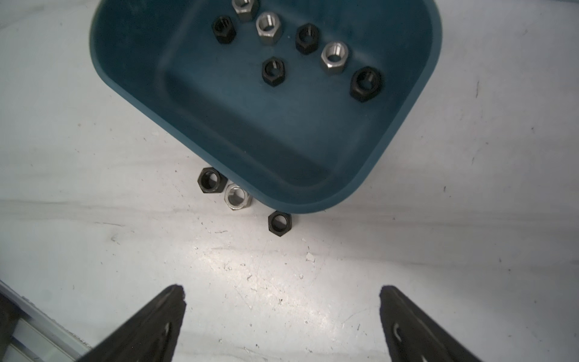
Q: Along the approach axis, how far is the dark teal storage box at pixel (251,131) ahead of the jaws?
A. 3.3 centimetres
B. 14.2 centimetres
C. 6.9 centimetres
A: B.
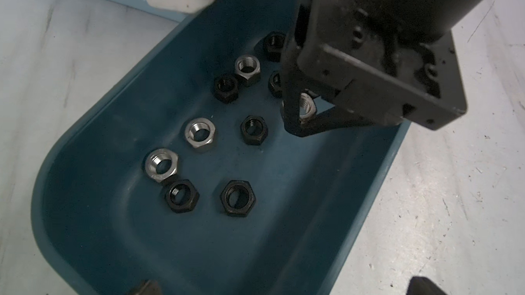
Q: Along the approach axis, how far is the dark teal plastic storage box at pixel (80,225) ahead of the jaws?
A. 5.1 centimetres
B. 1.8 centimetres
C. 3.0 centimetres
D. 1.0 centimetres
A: A.
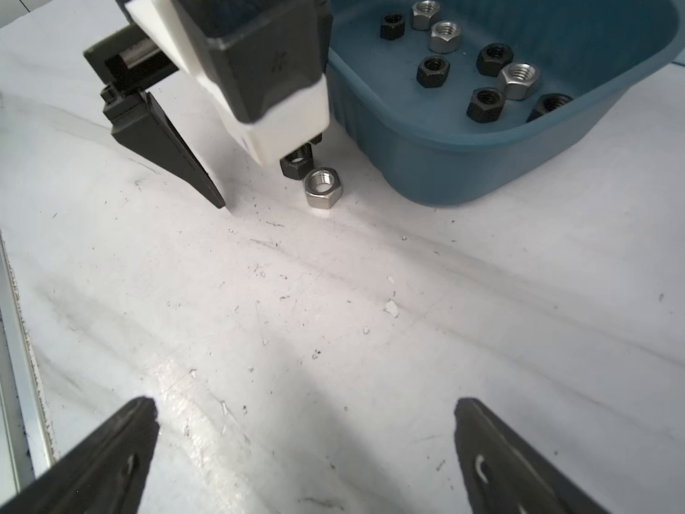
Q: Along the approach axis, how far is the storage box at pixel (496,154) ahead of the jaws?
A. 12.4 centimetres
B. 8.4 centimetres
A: B.
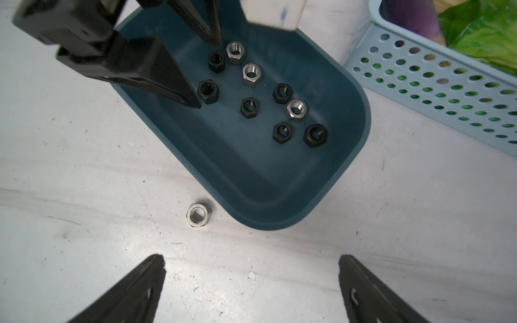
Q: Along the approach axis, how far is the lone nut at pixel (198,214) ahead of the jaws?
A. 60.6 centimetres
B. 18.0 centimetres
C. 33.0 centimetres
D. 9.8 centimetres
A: D.
